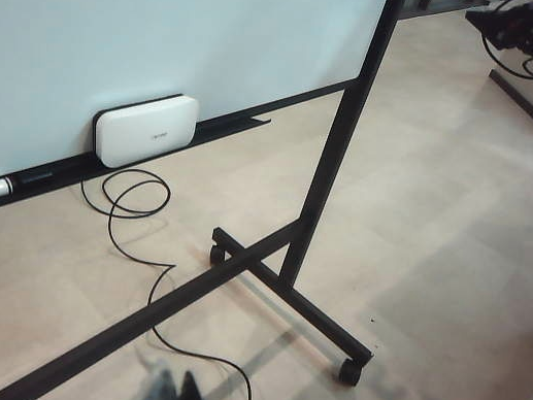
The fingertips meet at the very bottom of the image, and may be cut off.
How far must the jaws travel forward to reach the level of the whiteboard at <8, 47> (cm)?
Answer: 33.4 cm
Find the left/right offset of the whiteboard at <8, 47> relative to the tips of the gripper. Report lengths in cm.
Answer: left by 16.8 cm
